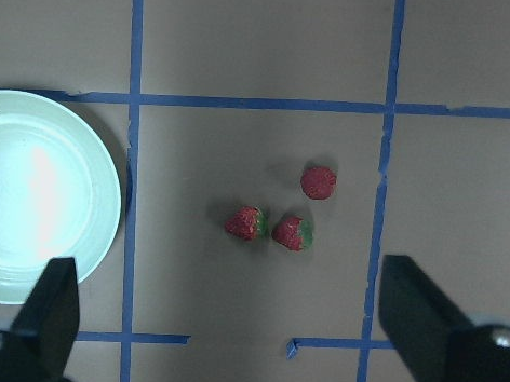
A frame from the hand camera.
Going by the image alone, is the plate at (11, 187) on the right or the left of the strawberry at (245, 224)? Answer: left
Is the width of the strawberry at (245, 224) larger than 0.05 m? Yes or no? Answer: no
